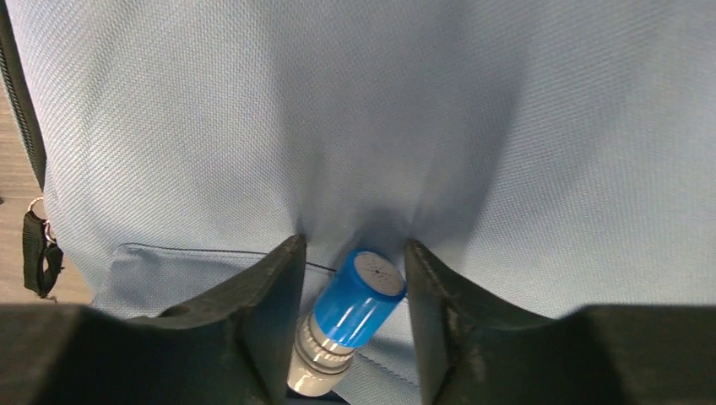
Estimate, in the real 3D scene, the distance from the spot at pixel 688,53 to the spot at pixel 189,202. A rough figure will do. Use a full sentence.
In the real scene, the spot at pixel 688,53 and the spot at pixel 189,202 are separated by 15 cm, point to point.
Estimate depth: the spot at pixel 189,202. A rough figure will do. Use a full sentence.
The camera's distance to the spot at pixel 189,202 comes out to 13 cm.
Is the spot at pixel 688,53 at less than 6 cm from the camera?
no
Tell me the distance from the camera to the spot at pixel 176,258. A rough figure will do. Use a full sentence.
The depth of the spot at pixel 176,258 is 14 cm.
Could you estimate how far the spot at pixel 421,89 is from the camera? A rough figure will do. Use a full sentence.
Along the camera's viewing axis, the spot at pixel 421,89 is 11 cm out.
The spot at pixel 506,276 — depth? A rough figure will do. Use a full sentence.
The spot at pixel 506,276 is at a depth of 13 cm.
Where along the depth axis is the spot at pixel 528,57, counting from the camera? A rough figure will do. Use a full sentence.
From the viewpoint of this photo, the spot at pixel 528,57 is 10 cm away.
Measure how far the spot at pixel 421,89 and the spot at pixel 176,258 are from each other. A rough figure will do. Use a full sentence.
The 3D distance between the spot at pixel 421,89 and the spot at pixel 176,258 comes to 11 cm.
